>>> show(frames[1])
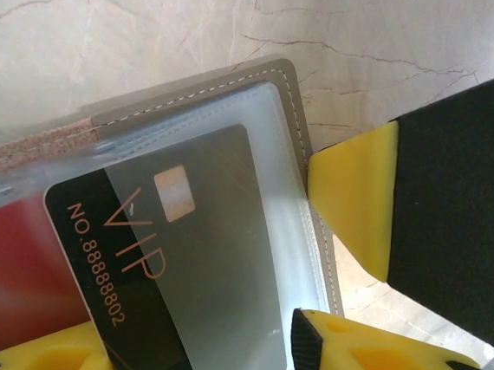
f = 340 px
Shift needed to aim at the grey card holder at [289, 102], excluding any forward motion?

2.0 centimetres to the right, 5.3 centimetres up

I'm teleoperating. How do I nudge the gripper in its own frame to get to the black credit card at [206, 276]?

0.4 centimetres to the left, 1.8 centimetres up, 0.0 centimetres back

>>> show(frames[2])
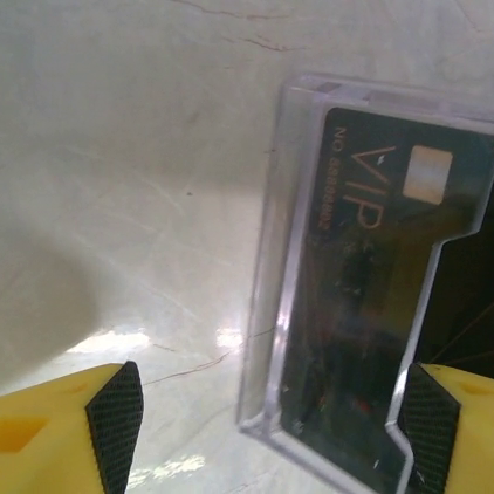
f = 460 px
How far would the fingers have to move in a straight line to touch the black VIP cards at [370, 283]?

3.2 centimetres

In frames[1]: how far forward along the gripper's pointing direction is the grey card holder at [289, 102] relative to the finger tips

3.6 centimetres

